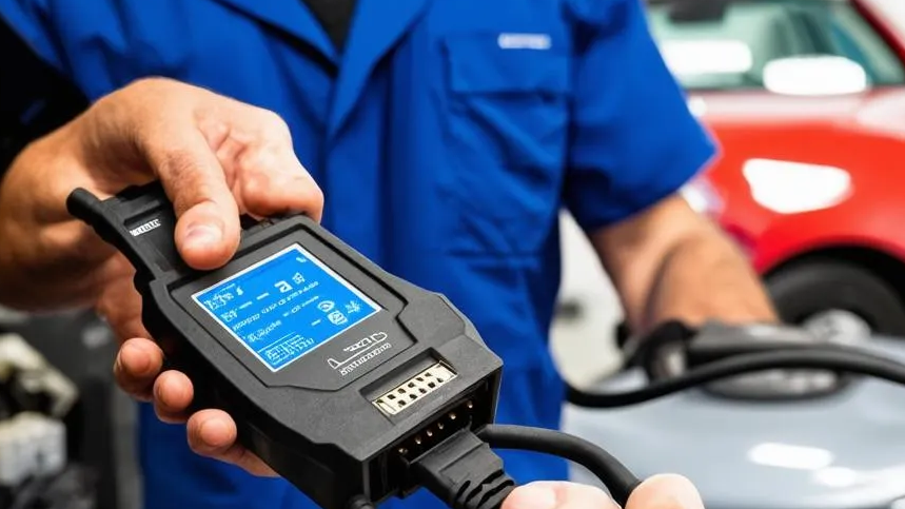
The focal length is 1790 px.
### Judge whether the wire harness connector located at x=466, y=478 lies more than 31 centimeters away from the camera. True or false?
True.

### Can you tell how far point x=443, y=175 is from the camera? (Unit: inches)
About 41.6 inches.

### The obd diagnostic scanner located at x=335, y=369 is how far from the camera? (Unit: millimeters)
About 705 millimeters.

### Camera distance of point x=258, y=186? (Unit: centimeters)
About 76.1 centimeters.

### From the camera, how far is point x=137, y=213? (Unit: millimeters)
About 756 millimeters.

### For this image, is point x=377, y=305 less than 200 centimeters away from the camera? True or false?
True.

